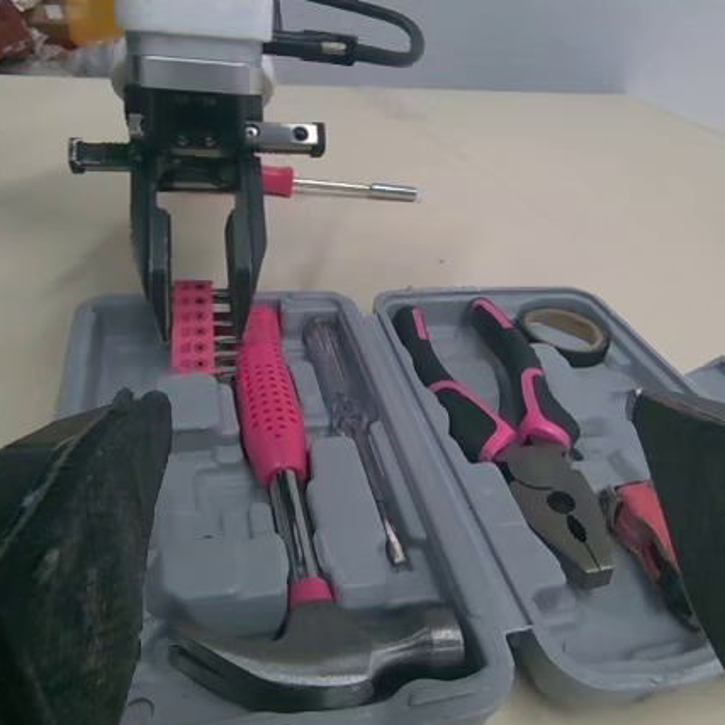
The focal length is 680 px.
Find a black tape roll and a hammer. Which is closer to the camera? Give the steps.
Black tape roll: at (549, 326), depth ≈ 33.6 cm
Hammer: at (333, 657), depth ≈ 16.9 cm
Compare the depths: 16.9 < 33.6
Closer: hammer
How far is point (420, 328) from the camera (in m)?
0.303
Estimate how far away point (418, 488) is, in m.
0.220
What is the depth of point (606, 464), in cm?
24.9
